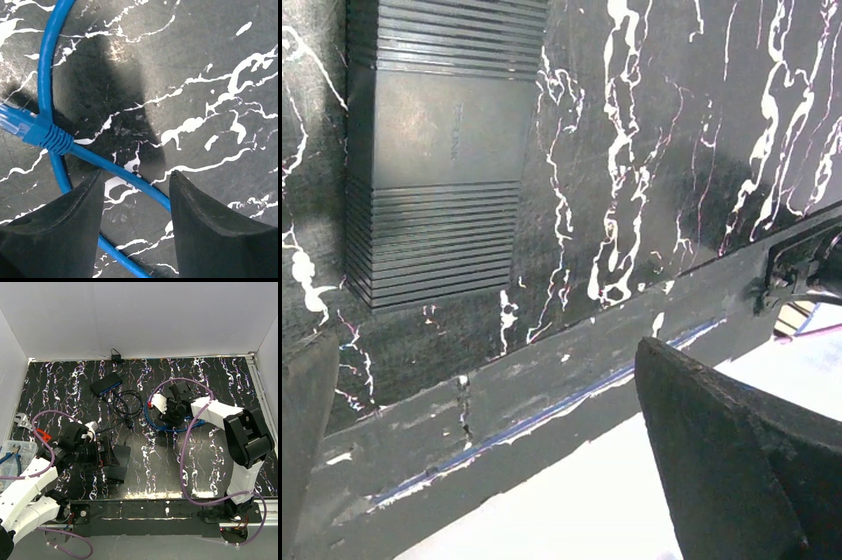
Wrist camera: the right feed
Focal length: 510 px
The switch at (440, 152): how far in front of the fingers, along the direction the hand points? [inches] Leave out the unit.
2.8
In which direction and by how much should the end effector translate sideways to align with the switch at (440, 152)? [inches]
0.7 to the left
